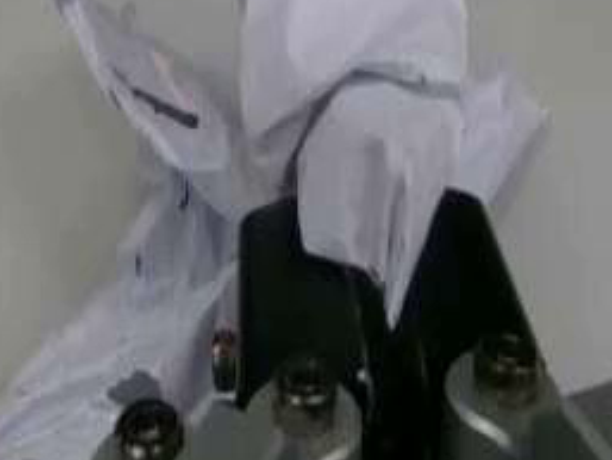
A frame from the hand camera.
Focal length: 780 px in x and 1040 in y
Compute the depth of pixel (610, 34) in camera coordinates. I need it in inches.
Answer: 8.3
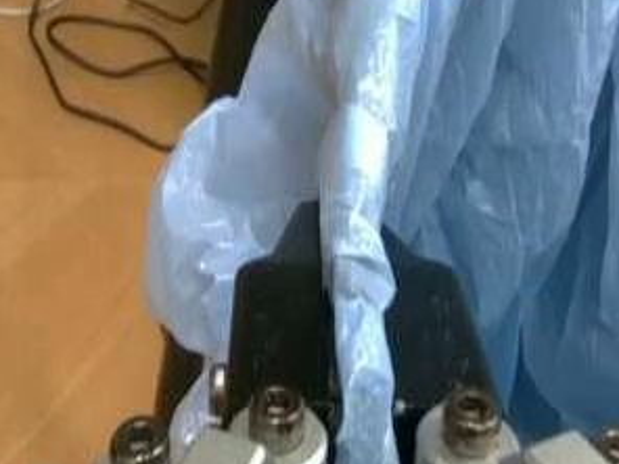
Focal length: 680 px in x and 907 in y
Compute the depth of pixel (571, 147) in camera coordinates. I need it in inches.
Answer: 6.7
